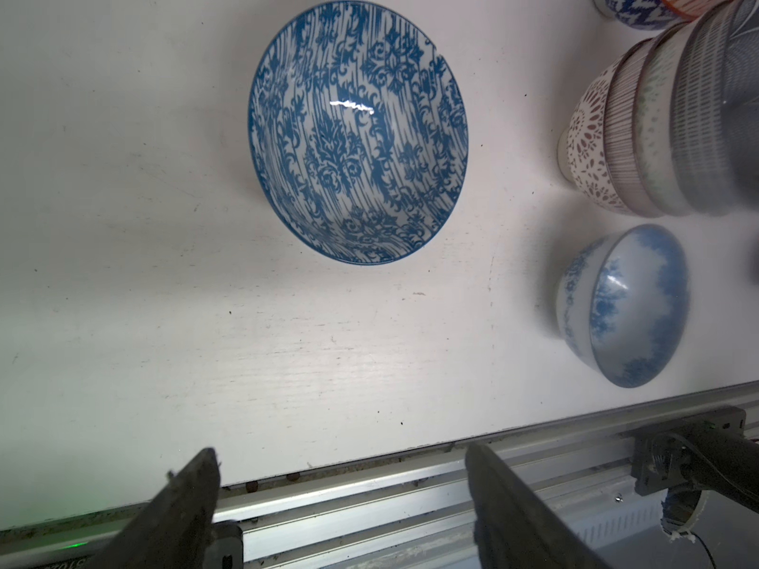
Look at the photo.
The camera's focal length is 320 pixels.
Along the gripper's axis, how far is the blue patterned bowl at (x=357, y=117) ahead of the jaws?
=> 160 mm in the pointing direction.
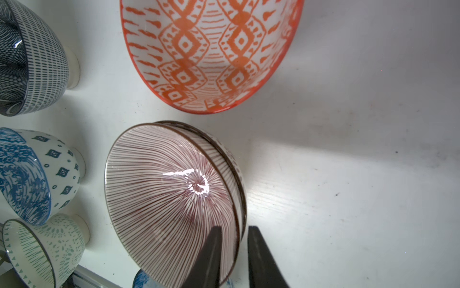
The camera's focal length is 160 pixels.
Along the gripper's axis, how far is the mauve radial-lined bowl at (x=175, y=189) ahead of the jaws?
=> 54 mm in the pointing direction.
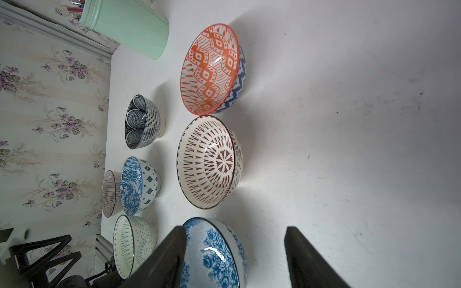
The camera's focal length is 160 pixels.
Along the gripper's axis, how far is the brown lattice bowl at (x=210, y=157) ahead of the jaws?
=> 159 mm in the pointing direction.
